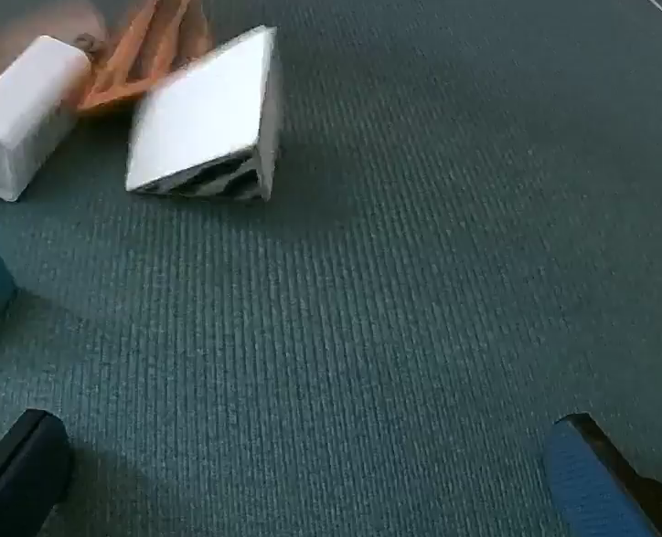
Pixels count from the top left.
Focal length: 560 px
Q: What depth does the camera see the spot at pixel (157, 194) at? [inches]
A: The spot at pixel (157, 194) sits about 6.0 inches away.
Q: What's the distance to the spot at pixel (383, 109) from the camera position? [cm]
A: 17.9 centimeters, roughly.
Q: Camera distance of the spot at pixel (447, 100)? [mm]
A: That's 184 millimeters.
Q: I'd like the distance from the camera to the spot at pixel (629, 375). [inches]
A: 4.9 inches.
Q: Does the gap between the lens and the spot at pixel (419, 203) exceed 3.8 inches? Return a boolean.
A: True
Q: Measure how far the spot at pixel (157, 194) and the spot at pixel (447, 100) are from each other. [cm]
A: Close to 10.1 centimeters.
